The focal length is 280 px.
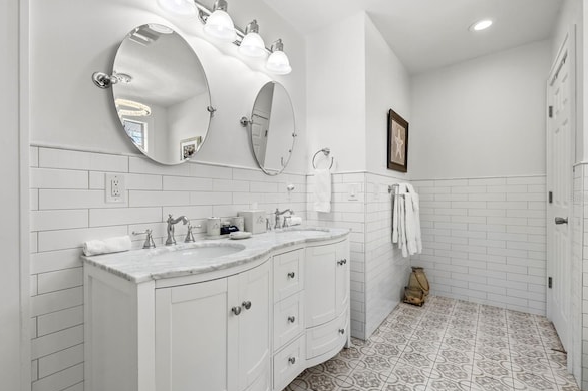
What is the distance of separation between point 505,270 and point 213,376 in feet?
10.3

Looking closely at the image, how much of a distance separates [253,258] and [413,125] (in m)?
3.03

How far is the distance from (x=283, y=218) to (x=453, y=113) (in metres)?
2.38

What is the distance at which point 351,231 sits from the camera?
92.6 inches

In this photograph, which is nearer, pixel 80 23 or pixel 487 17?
pixel 80 23

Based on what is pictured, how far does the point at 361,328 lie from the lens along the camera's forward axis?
2.28 metres

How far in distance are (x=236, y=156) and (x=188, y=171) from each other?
0.40 meters

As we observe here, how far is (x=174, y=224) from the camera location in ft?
4.82

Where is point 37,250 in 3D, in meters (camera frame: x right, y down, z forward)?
(-0.97, 0.21, 1.04)

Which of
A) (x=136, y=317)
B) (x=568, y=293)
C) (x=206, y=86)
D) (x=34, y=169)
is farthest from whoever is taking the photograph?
(x=568, y=293)

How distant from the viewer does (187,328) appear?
94 centimetres

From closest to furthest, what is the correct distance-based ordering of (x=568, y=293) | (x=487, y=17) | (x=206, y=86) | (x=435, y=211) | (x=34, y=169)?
(x=34, y=169) < (x=206, y=86) < (x=568, y=293) < (x=487, y=17) < (x=435, y=211)

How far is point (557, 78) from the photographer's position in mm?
2437

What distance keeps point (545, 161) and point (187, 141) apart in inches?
127

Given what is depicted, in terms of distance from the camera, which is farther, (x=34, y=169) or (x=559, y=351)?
(x=559, y=351)

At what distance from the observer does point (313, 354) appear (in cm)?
172

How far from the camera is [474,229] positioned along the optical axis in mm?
3136

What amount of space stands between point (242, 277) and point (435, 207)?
9.53 ft

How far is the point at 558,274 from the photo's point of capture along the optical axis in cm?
241

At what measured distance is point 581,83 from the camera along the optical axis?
1.76 meters

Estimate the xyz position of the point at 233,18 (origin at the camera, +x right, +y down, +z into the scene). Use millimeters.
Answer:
(-412, -1190, 1908)

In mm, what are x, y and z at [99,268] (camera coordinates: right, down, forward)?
(-726, 271, 1033)

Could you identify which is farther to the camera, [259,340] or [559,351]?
[559,351]
